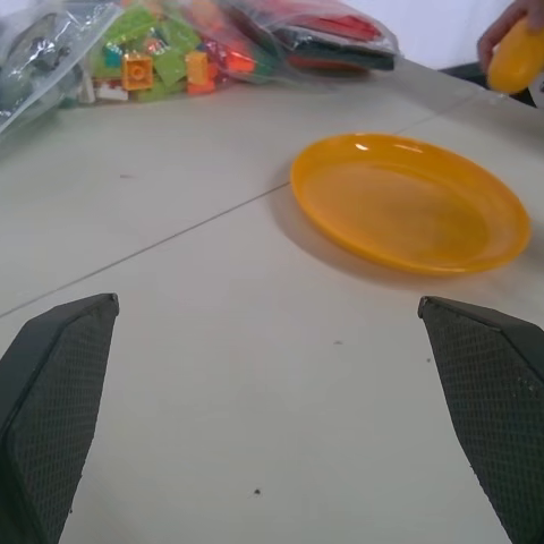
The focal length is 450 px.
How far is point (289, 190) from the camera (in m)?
0.40
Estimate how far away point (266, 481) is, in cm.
21.1
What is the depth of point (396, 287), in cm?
31.4
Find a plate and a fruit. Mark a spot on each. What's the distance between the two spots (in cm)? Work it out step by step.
Plate: at (409, 204), depth ≈ 39.0 cm
Fruit: at (523, 51), depth ≈ 49.8 cm
Difference across the image ≈ 25.6 cm
Depth difference = 49.8 - 39.0 = 10.8 cm
Straight-line distance = √(difference across the image² + depth difference²) = √(25.6² + 10.8²) = 27.8 cm
